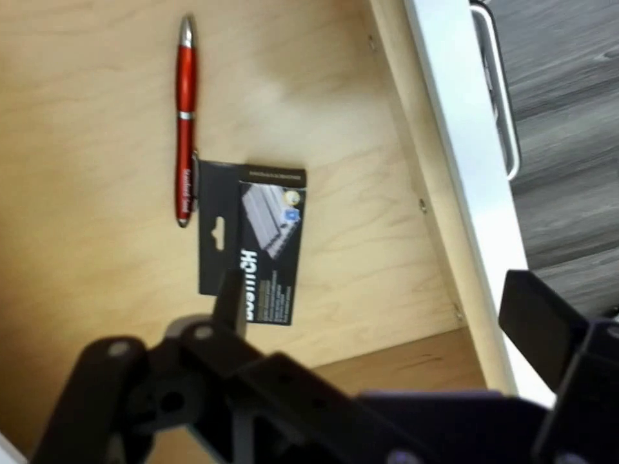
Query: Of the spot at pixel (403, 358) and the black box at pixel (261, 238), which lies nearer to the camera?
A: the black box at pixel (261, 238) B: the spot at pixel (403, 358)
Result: A: the black box at pixel (261, 238)
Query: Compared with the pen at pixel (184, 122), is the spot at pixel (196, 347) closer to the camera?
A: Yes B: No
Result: A: Yes
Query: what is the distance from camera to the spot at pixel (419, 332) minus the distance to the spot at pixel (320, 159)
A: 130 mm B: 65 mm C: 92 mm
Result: B: 65 mm
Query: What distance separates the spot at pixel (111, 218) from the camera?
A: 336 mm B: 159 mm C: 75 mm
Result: A: 336 mm
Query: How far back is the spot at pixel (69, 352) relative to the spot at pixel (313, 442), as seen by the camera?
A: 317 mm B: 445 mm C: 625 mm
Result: A: 317 mm
